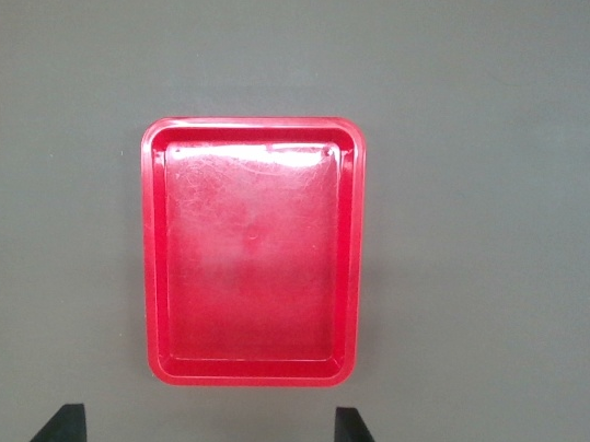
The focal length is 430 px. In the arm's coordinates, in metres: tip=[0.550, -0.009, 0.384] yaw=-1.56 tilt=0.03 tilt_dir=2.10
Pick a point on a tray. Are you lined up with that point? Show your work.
Tray: at (253, 200)
Going straight down, the gripper lands at: (240, 268)
Error right in the picture ≈ 0.019 m
Error up in the picture ≈ 0.086 m
Picture right, in the arm's axes = (cos(yaw), sin(yaw)) = (cos(-1.56), sin(-1.56)) = (0.011, -1.000)
Picture up, in the arm's axes = (-sin(yaw), cos(yaw)) = (1.000, 0.011)
Move = error right · picture right + error up · picture up = 0.019 · (0.011, -1.000) + 0.086 · (1.000, 0.011) = (0.086, -0.018) m
Target = tip + move = (0.550, -0.009) + (0.086, -0.018) = (0.636, -0.027) m
Distance to move = √(0.086² + (-0.018)²) = 0.088 m
Lined up (within 0.02 m)? 0.088 ≥ 0.02, so no
